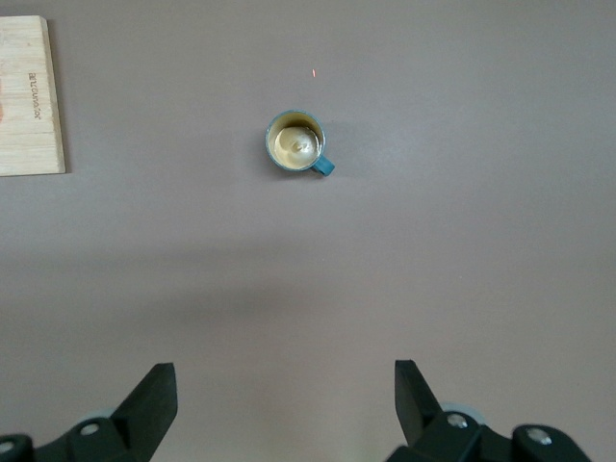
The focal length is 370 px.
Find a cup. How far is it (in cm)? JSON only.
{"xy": [294, 135], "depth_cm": 60.4}
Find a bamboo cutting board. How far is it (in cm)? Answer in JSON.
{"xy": [31, 139], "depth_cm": 59.3}
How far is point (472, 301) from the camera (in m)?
0.634
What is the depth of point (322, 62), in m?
0.591
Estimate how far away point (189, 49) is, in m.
0.591
